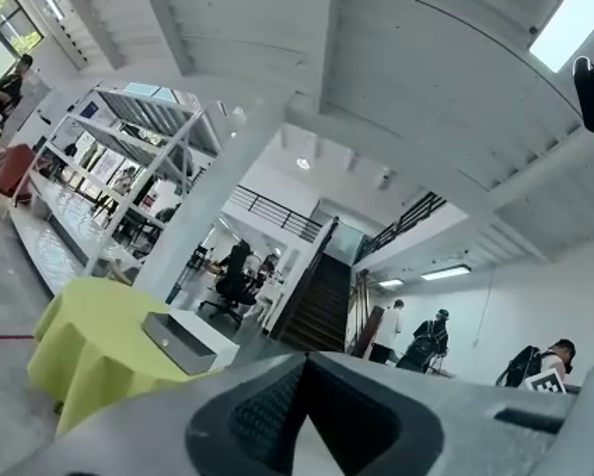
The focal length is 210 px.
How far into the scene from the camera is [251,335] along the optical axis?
2847 millimetres

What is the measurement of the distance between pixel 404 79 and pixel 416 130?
21.56 inches

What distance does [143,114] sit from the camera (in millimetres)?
1880

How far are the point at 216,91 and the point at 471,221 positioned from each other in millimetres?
3458

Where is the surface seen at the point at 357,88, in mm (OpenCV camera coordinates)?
(572, -1441, 1764)

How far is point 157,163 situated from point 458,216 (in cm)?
316.7

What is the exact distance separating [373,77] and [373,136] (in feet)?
1.909

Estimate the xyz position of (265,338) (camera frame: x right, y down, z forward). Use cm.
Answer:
(-49.7, 155.4, 306.6)

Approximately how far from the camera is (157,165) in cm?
133.4

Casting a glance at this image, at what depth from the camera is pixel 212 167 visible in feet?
5.988

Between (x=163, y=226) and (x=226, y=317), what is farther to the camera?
(x=226, y=317)

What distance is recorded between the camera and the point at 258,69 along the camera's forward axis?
2063 mm

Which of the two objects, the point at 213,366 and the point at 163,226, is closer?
the point at 213,366

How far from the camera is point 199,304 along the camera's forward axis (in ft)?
9.446

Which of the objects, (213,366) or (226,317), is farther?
(226,317)

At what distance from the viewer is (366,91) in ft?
5.737

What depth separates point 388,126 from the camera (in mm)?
1962

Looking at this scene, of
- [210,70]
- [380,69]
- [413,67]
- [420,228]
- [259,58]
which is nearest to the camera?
[413,67]

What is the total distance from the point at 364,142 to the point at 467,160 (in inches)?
42.26

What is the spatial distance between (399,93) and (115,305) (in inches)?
94.00

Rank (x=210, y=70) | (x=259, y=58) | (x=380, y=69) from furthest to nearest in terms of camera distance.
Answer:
(x=210, y=70) → (x=259, y=58) → (x=380, y=69)

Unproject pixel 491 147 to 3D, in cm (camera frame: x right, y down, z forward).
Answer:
(177.1, -85.9, 144.9)

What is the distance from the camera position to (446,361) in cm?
267.4
